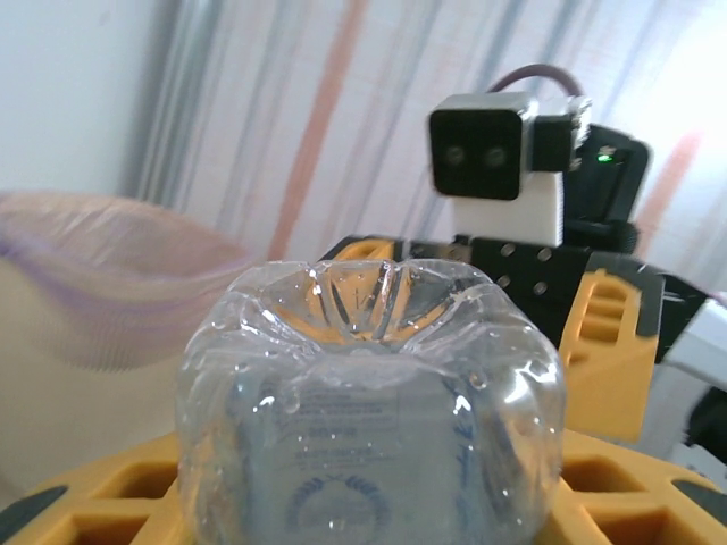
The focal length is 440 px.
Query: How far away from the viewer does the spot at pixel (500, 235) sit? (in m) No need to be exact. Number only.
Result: 0.21
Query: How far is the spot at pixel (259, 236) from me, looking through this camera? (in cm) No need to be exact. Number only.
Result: 79
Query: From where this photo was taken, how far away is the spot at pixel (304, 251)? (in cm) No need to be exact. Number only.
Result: 77
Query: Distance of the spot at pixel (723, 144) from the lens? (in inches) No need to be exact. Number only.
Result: 24
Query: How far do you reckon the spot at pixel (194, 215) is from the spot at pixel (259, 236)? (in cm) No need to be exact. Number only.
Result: 13
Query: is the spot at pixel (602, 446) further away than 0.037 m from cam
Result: yes
